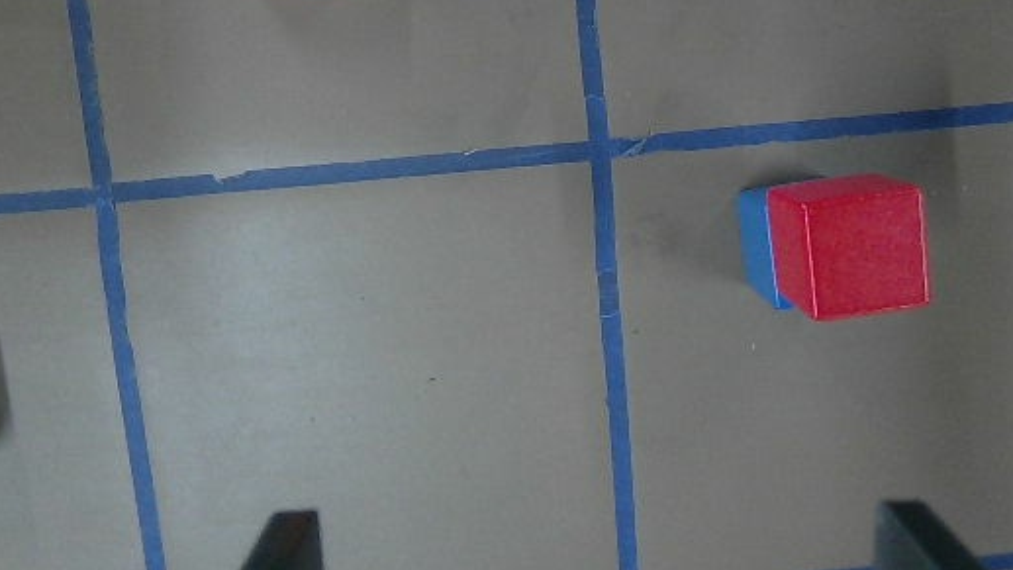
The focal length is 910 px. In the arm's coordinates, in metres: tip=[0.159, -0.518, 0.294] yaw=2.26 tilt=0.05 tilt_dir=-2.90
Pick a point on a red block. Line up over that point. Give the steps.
Red block: at (849, 236)
Where the gripper would land: (538, 274)
Error right in the picture ~ 0.120 m
Error up in the picture ~ 0.027 m
Picture right, in the arm's axes = (cos(yaw), sin(yaw)) = (cos(2.26), sin(2.26)) = (-0.636, 0.772)
Picture up, in the arm's axes = (-sin(yaw), cos(yaw)) = (-0.772, -0.636)
Move = error right * picture right + error up * picture up = 0.120 * (-0.636, 0.772) + 0.027 * (-0.772, -0.636) = (-0.097, 0.075) m
New position = tip + move = (0.159, -0.518) + (-0.097, 0.075) = (0.062, -0.443) m
Length of the move = sqrt((-0.097)**2 + 0.075**2) = 0.123 m
Lined up to begin with (within 0.02 m)? 0.123 >= 0.02, so no
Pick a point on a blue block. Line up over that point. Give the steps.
Blue block: at (753, 202)
Where the gripper would land: (538, 274)
Error right in the picture ~ 0.101 m
Error up in the picture ~ 0.036 m
Picture right, in the arm's axes = (cos(yaw), sin(yaw)) = (cos(2.26), sin(2.26)) = (-0.636, 0.772)
Picture up, in the arm's axes = (-sin(yaw), cos(yaw)) = (-0.772, -0.636)
Move = error right * picture right + error up * picture up = 0.101 * (-0.636, 0.772) + 0.036 * (-0.772, -0.636) = (-0.092, 0.055) m
New position = tip + move = (0.159, -0.518) + (-0.092, 0.055) = (0.067, -0.463) m
Length of the move = sqrt((-0.092)**2 + 0.055**2) = 0.107 m
Lined up to begin with (within 0.02 m)? 0.107 >= 0.02, so no
